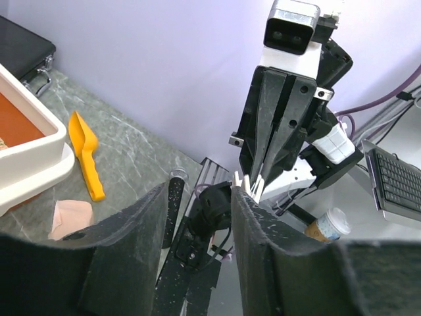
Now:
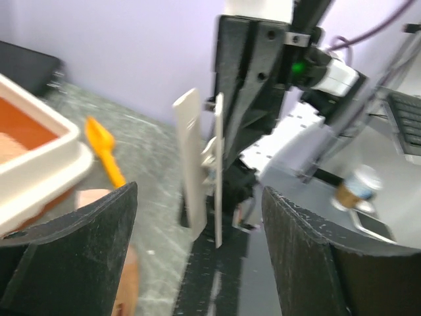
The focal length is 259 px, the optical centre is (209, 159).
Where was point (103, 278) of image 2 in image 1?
on the gripper
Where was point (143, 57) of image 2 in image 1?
[142, 62]
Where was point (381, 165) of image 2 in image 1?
[349, 210]
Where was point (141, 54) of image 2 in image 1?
[142, 58]
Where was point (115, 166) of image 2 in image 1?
[94, 171]
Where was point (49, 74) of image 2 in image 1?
[40, 58]
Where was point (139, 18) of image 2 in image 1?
[147, 23]
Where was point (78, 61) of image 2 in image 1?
[72, 50]
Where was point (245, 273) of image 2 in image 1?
[211, 304]
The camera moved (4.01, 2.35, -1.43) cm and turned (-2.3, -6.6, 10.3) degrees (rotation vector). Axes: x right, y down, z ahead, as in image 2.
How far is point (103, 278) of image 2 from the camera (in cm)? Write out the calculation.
Match in image 1: it moves with the camera, so can't triangulate
Depth: about 10.3 cm
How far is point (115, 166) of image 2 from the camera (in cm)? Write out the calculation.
Match in image 1: (94, 171)
Lens distortion: small
Without the rotation = (94, 171) rotated by (2.3, 6.6, -10.3) degrees = (131, 177)
Shift in x = 131 - 115 = 16 px
Pixels from centre = 131 - 209 = -78 px
Depth = (focal length * move right - pixels from centre * move ahead) / shift = (259 * 4.01 - (-78) * (-1.43)) / 16 = (1038.59 - 111.54) / 16 = 927.05 / 16 = 57.9 cm
